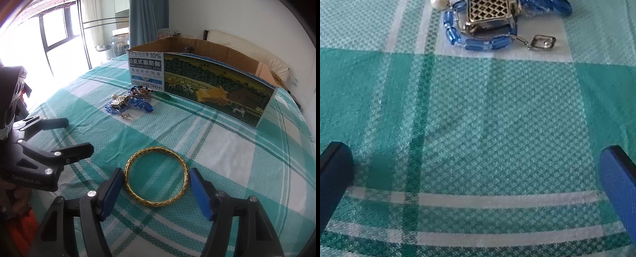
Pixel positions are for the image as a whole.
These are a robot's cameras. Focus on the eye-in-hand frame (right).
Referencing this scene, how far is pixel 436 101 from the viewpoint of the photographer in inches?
5.24

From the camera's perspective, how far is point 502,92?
5.48 inches

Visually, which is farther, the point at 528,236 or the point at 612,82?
the point at 612,82

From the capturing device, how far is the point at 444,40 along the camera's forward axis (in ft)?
0.495

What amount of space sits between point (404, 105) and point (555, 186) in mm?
76

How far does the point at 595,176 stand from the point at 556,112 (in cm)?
3.6

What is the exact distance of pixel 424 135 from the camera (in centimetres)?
12.5

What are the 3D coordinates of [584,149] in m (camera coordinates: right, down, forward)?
(0.049, 0.011, 0.130)

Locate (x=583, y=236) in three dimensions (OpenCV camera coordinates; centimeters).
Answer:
(4.3, 4.7, 11.1)

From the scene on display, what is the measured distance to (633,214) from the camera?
0.084 metres

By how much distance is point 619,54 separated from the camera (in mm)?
160

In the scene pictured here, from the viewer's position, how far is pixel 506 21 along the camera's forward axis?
147 mm

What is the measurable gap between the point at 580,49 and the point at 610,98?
0.035 m

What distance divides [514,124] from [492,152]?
0.017m

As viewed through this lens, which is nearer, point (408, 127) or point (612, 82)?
point (408, 127)

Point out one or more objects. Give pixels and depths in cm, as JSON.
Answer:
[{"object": "small silver clasp", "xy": [541, 43], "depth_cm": 15.6}, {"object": "single pearl", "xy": [439, 0], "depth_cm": 15.4}]

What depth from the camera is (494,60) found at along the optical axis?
0.148m

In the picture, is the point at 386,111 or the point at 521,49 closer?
the point at 386,111
